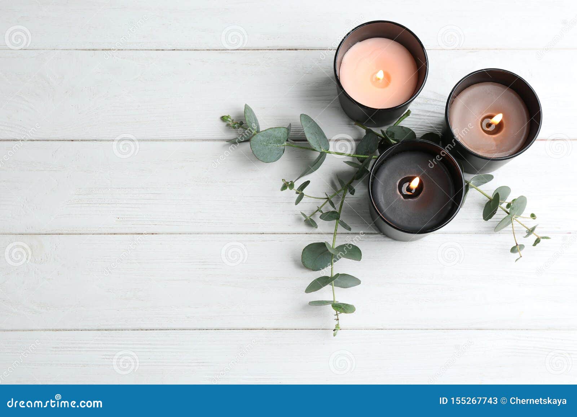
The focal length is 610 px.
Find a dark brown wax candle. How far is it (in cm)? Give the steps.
Pixel: (414, 190)
Edge pixels: (389, 235), (438, 146)
Size in the image = √((438 - 389)² + (235 - 146)²) = 102 px
Real size ≈ 8.8 cm
Depth = focal length · real size / size in the image = 610 · 8.8 / 102 = 52.6 cm
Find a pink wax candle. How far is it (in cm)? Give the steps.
Pixel: (378, 73)
Edge pixels: (340, 64), (417, 82)
Size in the image = √((417 - 340)² + (82 - 64)²) = 79 px
Real size ≈ 6.9 cm
Depth = focal length · real size / size in the image = 610 · 6.9 / 79 = 53.3 cm
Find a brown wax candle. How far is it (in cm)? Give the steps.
Pixel: (485, 120)
Edge pixels: (453, 100), (526, 139)
Size in the image = √((526 - 453)² + (139 - 100)²) = 83 px
Real size ≈ 7.2 cm
Depth = focal length · real size / size in the image = 610 · 7.2 / 83 = 52.9 cm
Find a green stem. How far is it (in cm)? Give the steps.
Pixel: (335, 243)
Edge pixels: (335, 328), (352, 177)
Size in the image = √((352 - 335)² + (328 - 177)²) = 152 px
Real size ≈ 13.6 cm
Depth = focal length · real size / size in the image = 610 · 13.6 / 152 = 54.6 cm
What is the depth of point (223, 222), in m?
0.579
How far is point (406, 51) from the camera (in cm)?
54.5
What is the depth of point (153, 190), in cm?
58.2
